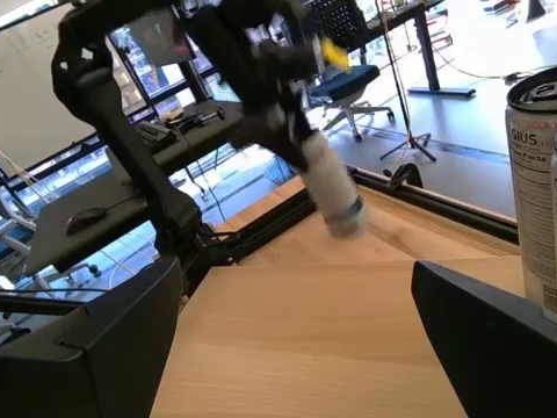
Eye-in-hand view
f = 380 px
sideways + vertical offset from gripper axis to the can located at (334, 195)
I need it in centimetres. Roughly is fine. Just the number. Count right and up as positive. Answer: 8, -11
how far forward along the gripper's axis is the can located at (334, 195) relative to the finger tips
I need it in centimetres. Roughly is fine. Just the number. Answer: 40
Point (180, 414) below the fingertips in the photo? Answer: yes
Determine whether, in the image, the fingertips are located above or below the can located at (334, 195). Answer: below
